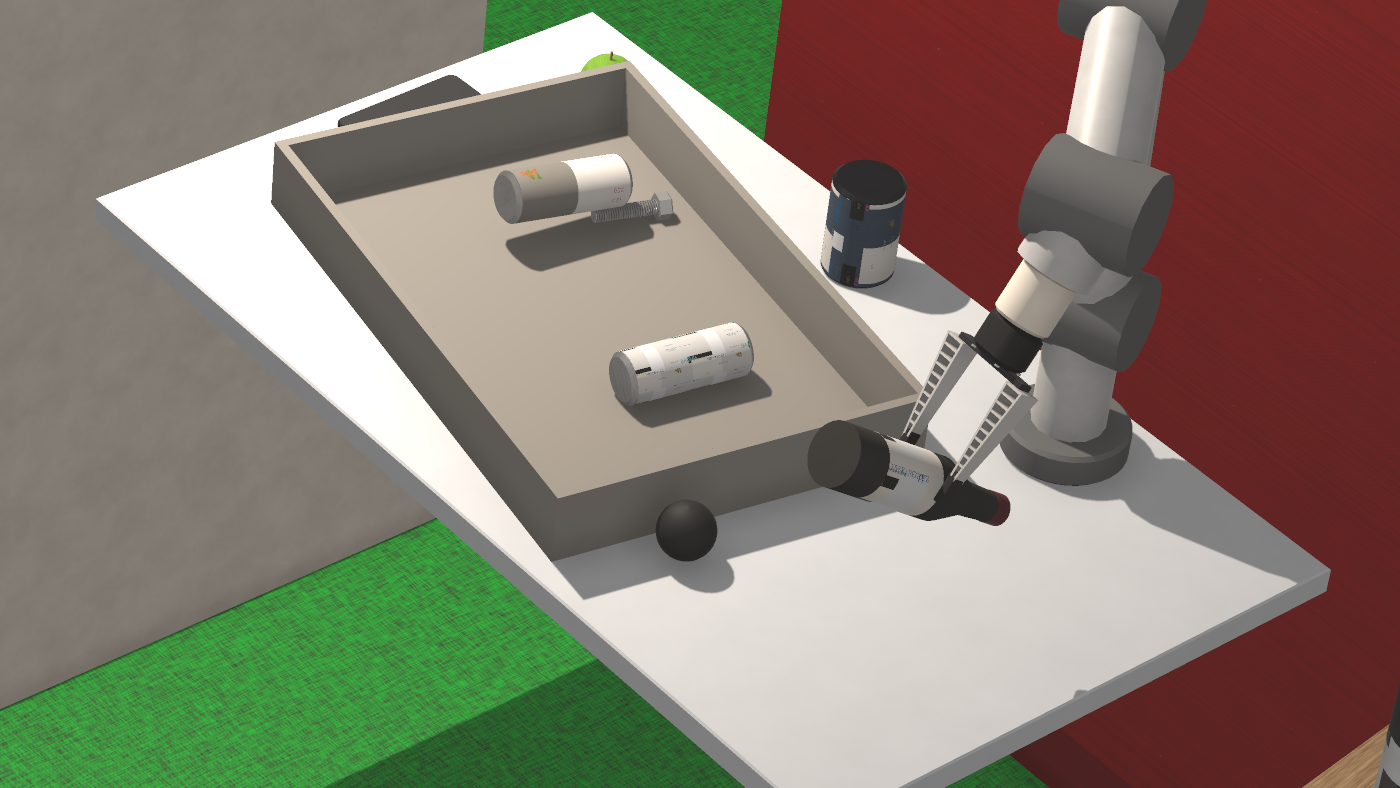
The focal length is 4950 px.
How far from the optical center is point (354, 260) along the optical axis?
4769 millimetres

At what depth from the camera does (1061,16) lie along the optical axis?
4.385m

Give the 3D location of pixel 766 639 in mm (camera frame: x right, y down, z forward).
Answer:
(60, 222, 4470)

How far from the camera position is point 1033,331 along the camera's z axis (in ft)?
14.088

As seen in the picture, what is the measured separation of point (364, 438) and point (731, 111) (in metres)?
2.017

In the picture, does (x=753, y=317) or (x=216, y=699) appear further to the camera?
(x=216, y=699)

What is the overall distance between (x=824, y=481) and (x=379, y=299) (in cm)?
64.5

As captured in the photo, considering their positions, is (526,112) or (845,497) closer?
(845,497)

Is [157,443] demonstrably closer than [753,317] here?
No

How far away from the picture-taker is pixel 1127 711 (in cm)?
543.1

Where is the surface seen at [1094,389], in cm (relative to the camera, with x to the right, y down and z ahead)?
(37.1, -0.4, 465.2)

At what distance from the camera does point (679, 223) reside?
195.28 inches

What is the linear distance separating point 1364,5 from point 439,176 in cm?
94.1

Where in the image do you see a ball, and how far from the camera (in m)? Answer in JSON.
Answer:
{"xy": [686, 530], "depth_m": 4.508}

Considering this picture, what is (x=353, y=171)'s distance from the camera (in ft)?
16.204

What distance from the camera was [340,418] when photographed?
15.349 ft

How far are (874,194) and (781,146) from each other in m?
0.734

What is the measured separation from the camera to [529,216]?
486.0 cm
